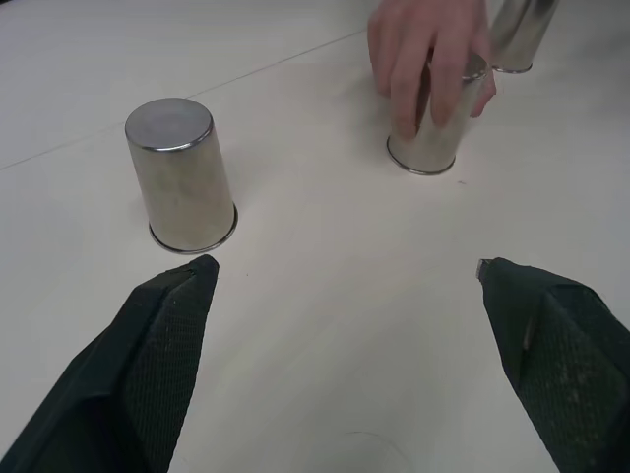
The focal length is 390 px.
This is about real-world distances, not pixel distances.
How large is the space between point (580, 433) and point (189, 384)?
2.88 inches

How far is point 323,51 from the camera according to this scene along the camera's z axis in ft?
1.280

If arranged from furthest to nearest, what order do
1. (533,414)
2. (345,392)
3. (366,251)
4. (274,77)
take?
(274,77)
(366,251)
(345,392)
(533,414)

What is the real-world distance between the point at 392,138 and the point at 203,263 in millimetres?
240

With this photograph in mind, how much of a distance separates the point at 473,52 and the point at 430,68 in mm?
40

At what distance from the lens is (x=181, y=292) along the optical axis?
78 millimetres

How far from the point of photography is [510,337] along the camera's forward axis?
8.5 centimetres

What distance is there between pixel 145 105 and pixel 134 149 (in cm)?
2.8

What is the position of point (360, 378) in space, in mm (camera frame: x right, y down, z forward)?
(24, 73, 200)

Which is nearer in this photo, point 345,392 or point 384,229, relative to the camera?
point 345,392

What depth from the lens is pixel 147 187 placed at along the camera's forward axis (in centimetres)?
20.9

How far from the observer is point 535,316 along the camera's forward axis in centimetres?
7.5

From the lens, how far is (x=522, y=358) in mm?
80

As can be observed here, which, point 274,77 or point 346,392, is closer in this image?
point 346,392

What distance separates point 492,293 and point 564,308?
0.084 feet

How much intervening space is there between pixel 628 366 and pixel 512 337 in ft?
0.089

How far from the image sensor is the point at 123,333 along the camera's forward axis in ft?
0.213

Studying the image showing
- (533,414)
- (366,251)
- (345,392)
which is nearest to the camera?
(533,414)

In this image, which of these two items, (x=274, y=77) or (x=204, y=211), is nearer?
(x=204, y=211)

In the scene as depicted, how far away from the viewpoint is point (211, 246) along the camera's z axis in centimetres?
24.5

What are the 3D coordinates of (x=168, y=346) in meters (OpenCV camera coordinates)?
(-0.027, 0.020, 0.071)

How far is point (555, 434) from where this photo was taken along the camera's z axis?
0.070m

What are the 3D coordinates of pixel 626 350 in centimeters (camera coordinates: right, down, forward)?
(4.8, 1.7, 5.9)
